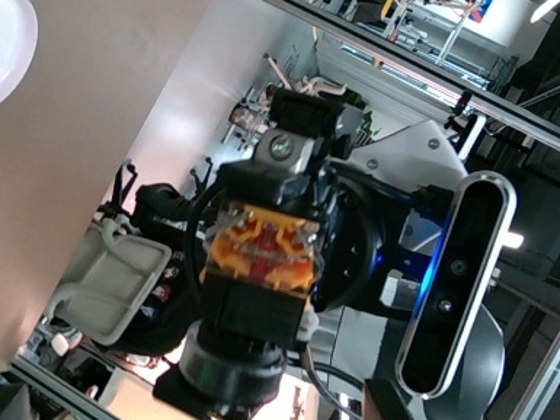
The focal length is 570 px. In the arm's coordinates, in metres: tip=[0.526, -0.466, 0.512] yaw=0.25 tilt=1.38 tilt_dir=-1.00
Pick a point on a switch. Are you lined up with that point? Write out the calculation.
Switch: pixel (264, 250)
Spot straight below the gripper: left of the image
Error right in the image ~ 0.058 m
Error up in the image ~ -0.078 m
Image right, in the arm's axes = (cos(yaw), sin(yaw)) = (cos(0.25), sin(0.25)) = (0.969, 0.247)
Image up, in the arm's axes = (-sin(yaw), cos(yaw)) = (-0.247, 0.969)
Move = error right * image right + error up * image up = 0.058 * (0.969, 0.247) + (-0.078) * (-0.247, 0.969) = (0.075, -0.061) m
Target = tip + move = (0.526, -0.466) + (0.075, -0.061) = (0.601, -0.527) m
Length of the move = sqrt(0.075**2 + (-0.061)**2) = 0.097 m
Lined up (within 0.02 m)? 0.097 >= 0.02, so no
